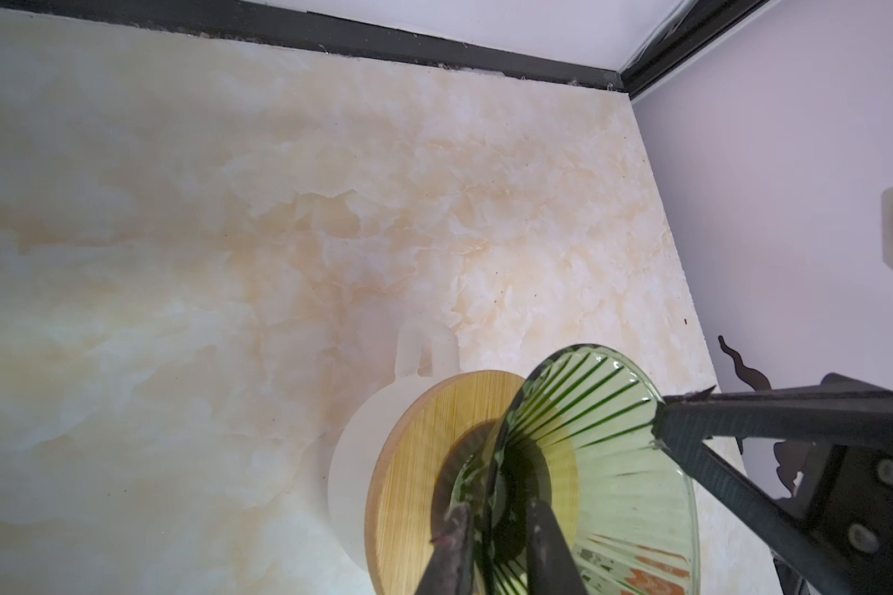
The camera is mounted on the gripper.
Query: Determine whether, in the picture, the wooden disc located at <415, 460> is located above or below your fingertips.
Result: above
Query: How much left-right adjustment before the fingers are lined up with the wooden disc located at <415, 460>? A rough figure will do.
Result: left: 3 cm
